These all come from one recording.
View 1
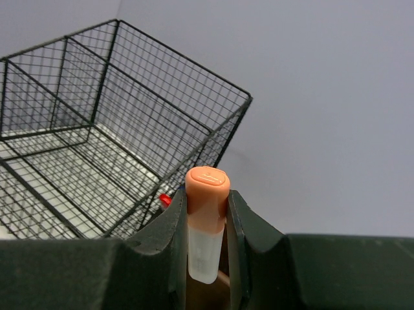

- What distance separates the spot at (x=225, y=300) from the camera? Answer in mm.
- 229 millimetres
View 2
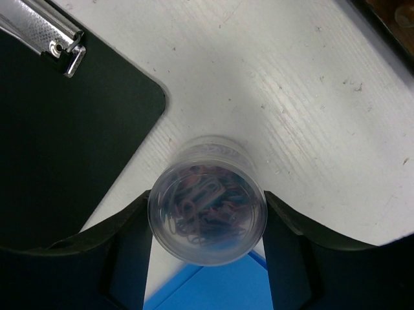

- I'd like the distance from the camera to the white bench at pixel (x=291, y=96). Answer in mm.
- 155 millimetres
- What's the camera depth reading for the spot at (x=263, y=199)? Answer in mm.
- 122 millimetres
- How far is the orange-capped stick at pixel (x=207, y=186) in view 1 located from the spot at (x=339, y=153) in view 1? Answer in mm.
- 280 millimetres
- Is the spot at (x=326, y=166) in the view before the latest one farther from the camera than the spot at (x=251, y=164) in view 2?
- yes
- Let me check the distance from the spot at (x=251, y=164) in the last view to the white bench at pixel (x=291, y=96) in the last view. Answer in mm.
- 49 millimetres
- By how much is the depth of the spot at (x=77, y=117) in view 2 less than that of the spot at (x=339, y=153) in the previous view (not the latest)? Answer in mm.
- 178 millimetres
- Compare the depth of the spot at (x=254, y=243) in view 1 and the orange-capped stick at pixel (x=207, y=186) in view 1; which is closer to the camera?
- the spot at (x=254, y=243) in view 1
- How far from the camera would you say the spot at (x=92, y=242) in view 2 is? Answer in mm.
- 75 millimetres
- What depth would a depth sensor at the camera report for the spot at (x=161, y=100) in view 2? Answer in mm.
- 158 millimetres
